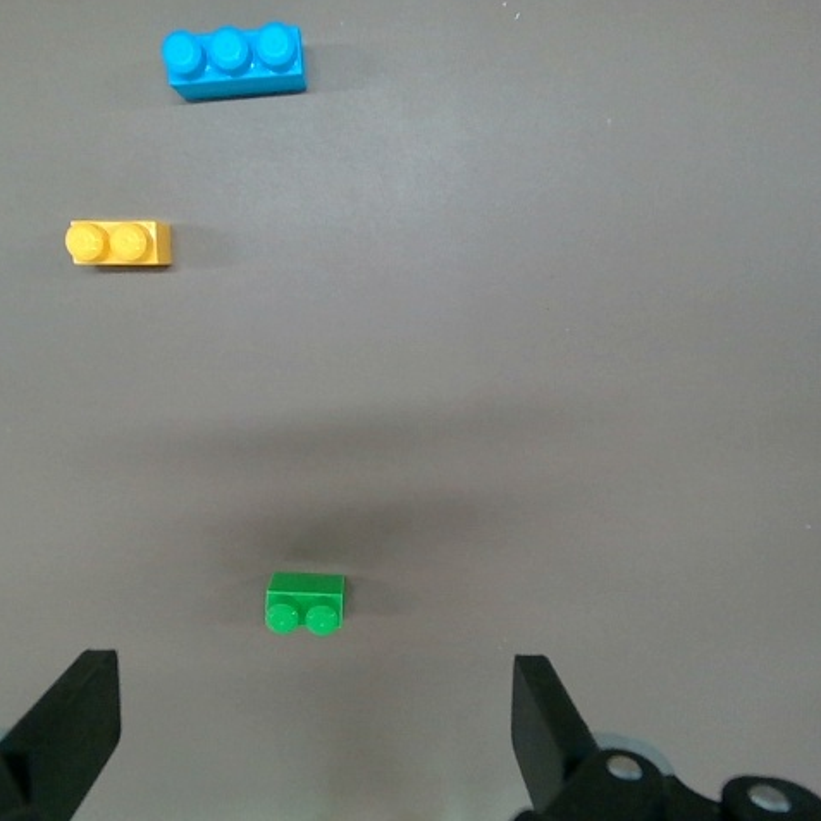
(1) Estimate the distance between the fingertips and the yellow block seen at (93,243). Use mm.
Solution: 400
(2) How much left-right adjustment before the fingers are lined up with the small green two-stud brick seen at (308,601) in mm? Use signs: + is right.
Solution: -33
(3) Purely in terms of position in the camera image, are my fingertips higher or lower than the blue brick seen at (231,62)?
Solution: lower
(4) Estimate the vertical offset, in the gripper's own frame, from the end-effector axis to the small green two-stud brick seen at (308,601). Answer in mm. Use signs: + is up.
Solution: -120
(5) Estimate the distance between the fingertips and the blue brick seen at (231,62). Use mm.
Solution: 416
